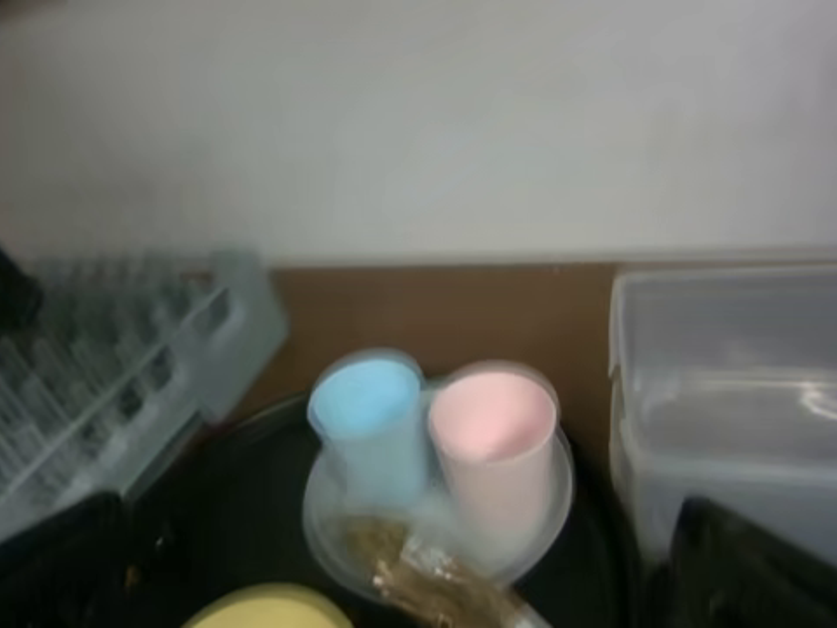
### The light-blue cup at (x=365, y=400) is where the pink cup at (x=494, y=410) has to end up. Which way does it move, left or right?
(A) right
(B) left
B

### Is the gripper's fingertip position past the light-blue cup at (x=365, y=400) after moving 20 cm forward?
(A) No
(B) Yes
A

